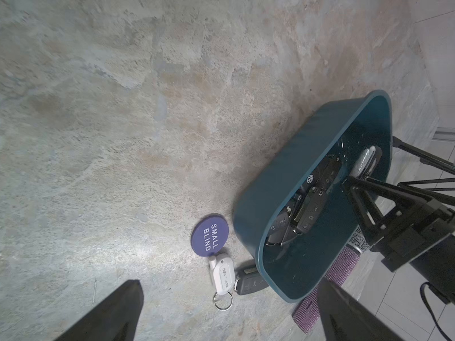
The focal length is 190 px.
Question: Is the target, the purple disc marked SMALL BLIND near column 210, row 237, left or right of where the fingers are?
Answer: Left.

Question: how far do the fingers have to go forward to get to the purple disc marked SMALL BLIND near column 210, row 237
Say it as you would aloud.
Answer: Ten centimetres.

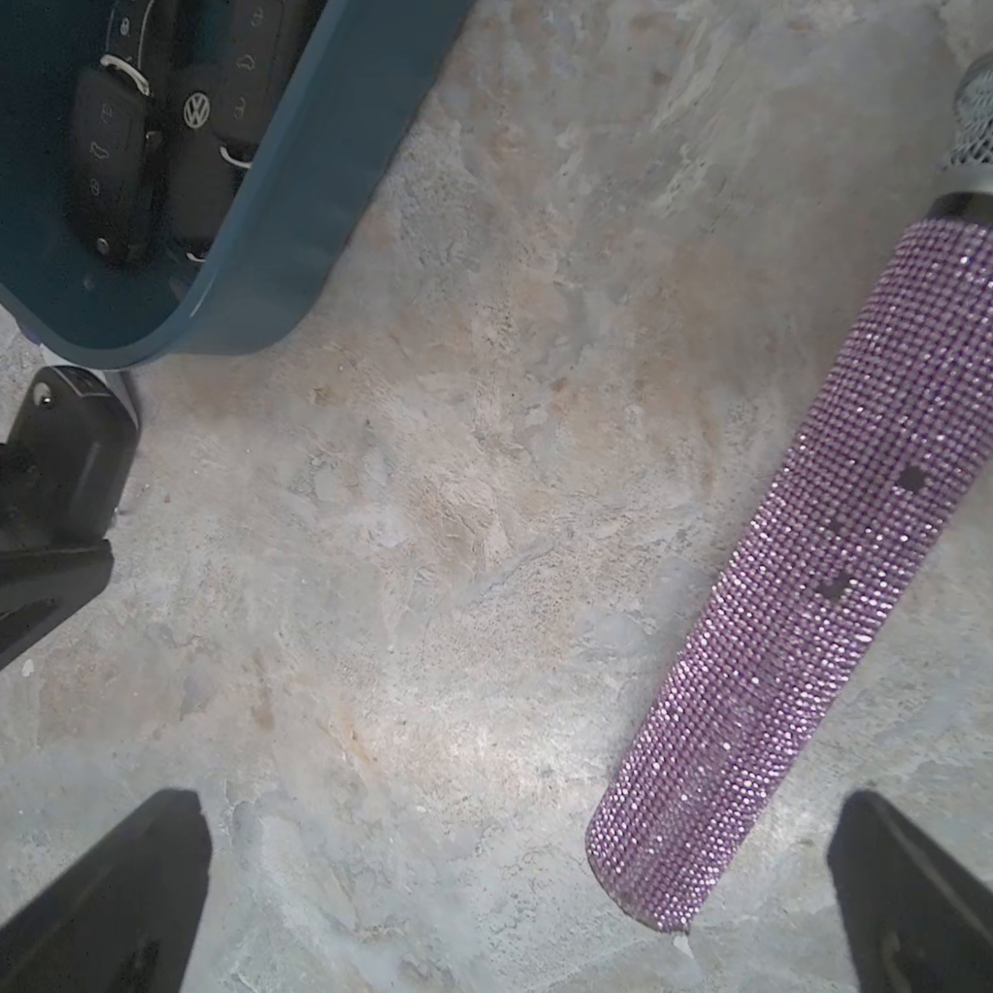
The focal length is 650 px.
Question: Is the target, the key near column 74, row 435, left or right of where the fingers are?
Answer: Left.

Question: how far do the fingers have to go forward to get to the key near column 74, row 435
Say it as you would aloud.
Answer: Twelve centimetres.

